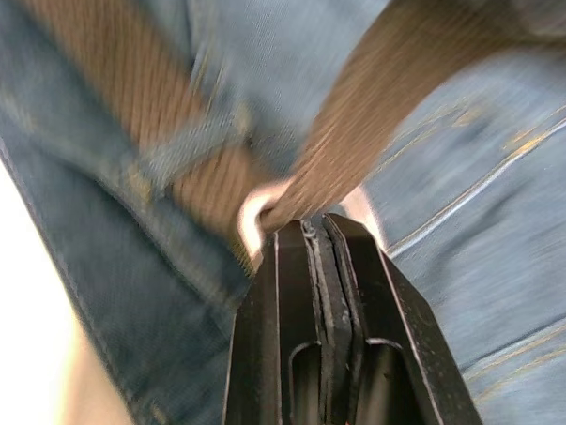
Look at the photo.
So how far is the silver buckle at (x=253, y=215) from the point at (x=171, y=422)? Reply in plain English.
About 2.9 inches.
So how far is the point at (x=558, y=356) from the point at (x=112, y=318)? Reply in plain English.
About 6.8 inches.
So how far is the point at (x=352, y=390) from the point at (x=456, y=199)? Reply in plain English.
About 5.0 inches.
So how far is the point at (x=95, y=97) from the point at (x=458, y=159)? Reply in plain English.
About 6.4 inches.
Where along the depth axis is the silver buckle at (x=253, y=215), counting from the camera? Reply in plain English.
The camera is 4.4 inches from the silver buckle at (x=253, y=215).
